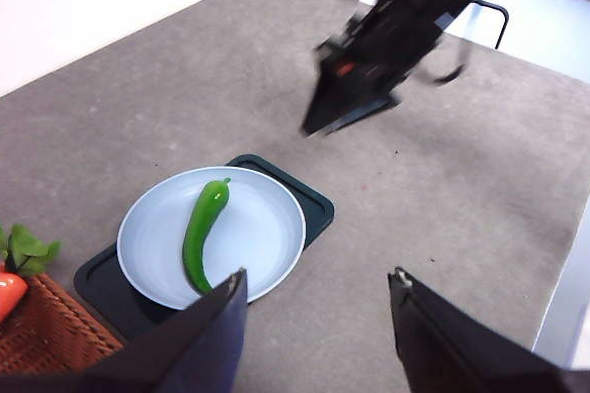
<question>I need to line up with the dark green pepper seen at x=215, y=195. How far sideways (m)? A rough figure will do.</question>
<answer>The sideways correction needed to align the end effector with the dark green pepper seen at x=215, y=195 is 0.13 metres to the left.</answer>
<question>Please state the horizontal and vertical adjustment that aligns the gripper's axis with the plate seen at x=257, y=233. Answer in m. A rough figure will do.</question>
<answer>The alignment correction needed for the plate seen at x=257, y=233 in the end effector's frame is 0.07 metres to the left and 0.16 metres down.</answer>
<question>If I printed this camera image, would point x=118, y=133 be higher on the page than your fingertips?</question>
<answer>Yes.</answer>
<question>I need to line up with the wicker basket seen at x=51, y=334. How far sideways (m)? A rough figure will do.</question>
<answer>The sideways correction needed to align the end effector with the wicker basket seen at x=51, y=334 is 0.25 metres to the left.</answer>
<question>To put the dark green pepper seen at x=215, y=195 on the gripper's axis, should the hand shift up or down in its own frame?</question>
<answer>For pointing at the dark green pepper seen at x=215, y=195, the required vertical shift in the gripper frame is down.</answer>
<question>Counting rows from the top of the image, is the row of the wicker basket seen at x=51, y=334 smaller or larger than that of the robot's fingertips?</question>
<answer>The row number is larger for the wicker basket seen at x=51, y=334.</answer>
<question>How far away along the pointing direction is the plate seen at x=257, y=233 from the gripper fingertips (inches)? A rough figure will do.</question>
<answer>The gripper's remaining advance to be level with the plate seen at x=257, y=233 is 15 inches.</answer>
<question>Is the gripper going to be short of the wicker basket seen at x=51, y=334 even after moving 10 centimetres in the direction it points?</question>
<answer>Yes</answer>
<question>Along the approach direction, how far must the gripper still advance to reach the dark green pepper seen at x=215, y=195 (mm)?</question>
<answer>Depth-wise, along the approach, the dark green pepper seen at x=215, y=195 lies in front of the fingers by 395 millimetres.</answer>
